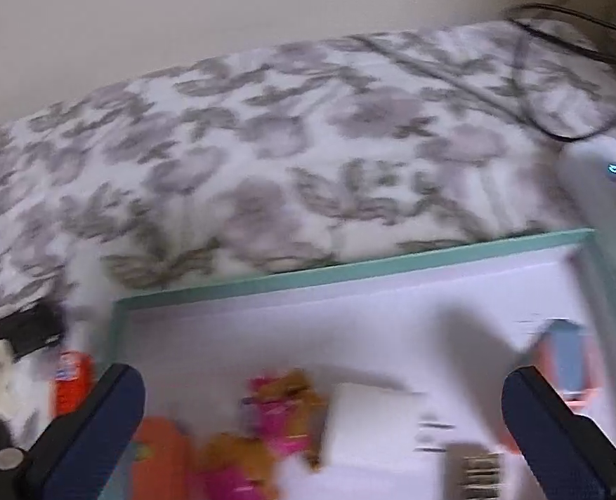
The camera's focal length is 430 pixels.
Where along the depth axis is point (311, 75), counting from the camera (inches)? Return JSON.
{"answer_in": 14.6}
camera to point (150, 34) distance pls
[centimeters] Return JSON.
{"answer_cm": 40.0}
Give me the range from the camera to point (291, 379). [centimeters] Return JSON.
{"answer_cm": 20.7}
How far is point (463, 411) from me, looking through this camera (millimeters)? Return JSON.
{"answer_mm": 205}
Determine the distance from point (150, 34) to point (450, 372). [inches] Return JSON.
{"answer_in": 16.8}
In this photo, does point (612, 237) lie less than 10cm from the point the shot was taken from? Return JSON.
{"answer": false}
